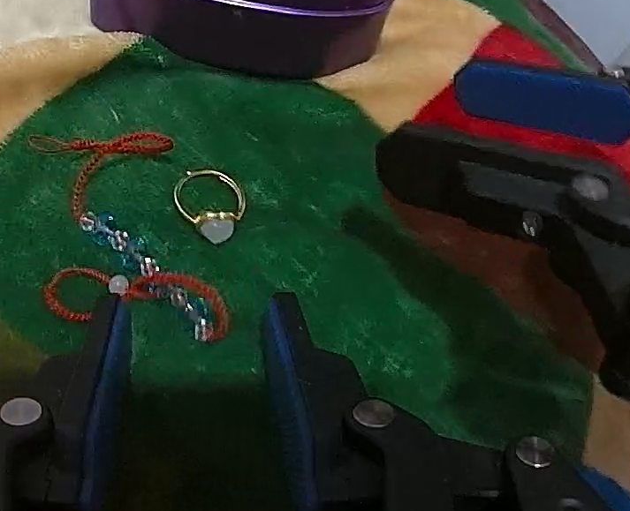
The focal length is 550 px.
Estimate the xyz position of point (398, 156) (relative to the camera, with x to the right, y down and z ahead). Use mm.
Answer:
(19, -21, 116)

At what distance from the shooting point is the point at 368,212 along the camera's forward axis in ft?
0.50

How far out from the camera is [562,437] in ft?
0.45

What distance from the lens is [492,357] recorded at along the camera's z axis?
0.14 m

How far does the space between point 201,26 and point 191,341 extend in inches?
3.64

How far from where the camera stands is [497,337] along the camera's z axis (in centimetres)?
14.7

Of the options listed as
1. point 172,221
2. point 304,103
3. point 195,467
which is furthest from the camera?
point 304,103

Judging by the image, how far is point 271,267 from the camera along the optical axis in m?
0.14

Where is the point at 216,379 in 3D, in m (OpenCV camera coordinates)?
(-0.021, 0.028, 0.118)

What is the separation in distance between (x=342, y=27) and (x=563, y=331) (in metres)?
0.12

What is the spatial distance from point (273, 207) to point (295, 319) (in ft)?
0.14

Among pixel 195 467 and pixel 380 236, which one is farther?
pixel 380 236

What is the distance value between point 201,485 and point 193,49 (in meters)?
0.12

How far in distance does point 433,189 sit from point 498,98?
5.5cm

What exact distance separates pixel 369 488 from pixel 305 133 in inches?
4.37

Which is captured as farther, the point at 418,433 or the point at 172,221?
the point at 172,221

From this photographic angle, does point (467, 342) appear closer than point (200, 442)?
No

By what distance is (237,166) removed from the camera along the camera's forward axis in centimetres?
14.7

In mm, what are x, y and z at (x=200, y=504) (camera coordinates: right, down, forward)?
(-21, 52, 102)

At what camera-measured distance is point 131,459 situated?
0.10 meters

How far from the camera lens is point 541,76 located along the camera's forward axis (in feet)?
0.46

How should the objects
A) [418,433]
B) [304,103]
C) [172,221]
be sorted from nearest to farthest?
[418,433] < [172,221] < [304,103]

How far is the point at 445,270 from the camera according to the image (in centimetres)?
15.2
